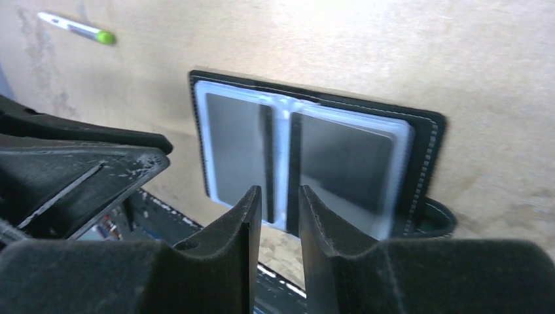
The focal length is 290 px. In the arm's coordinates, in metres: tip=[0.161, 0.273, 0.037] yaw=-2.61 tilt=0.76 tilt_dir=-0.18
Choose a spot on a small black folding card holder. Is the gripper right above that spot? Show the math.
Small black folding card holder: pixel (425, 219)
Where the gripper would land: (304, 173)
Gap right in the picture ~ 0.068 m
Gap up in the picture ~ -0.007 m
Picture right, in the arm's axes = (cos(yaw), sin(yaw)) = (cos(-2.61), sin(-2.61)) = (-0.862, -0.507)
Picture up, in the arm's axes = (-sin(yaw), cos(yaw)) = (0.507, -0.862)
Move = gap right * picture right + gap up * picture up = 0.068 * (-0.862, -0.507) + (-0.007) * (0.507, -0.862) = (-0.062, -0.028) m
New position = tip + move = (0.161, 0.273) + (-0.062, -0.028) = (0.099, 0.245) m
Distance to move = sqrt((-0.062)**2 + (-0.028)**2) = 0.068 m
Lined up (within 0.02 m)? 0.068 >= 0.02, so no
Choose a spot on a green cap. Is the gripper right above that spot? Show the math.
Green cap: pixel (105, 36)
Where the gripper would land: (304, 173)
Gap right in the picture ~ -0.189 m
Gap up in the picture ~ 0.074 m
Picture right, in the arm's axes = (cos(yaw), sin(yaw)) = (cos(-2.61), sin(-2.61)) = (-0.862, -0.507)
Picture up, in the arm's axes = (-sin(yaw), cos(yaw)) = (0.507, -0.862)
Move = gap right * picture right + gap up * picture up = -0.189 * (-0.862, -0.507) + 0.074 * (0.507, -0.862) = (0.200, 0.032) m
New position = tip + move = (0.161, 0.273) + (0.200, 0.032) = (0.361, 0.305) m
Distance to move = sqrt(0.200**2 + 0.032**2) = 0.203 m
Lined up (within 0.02 m)? 0.203 >= 0.02, so no
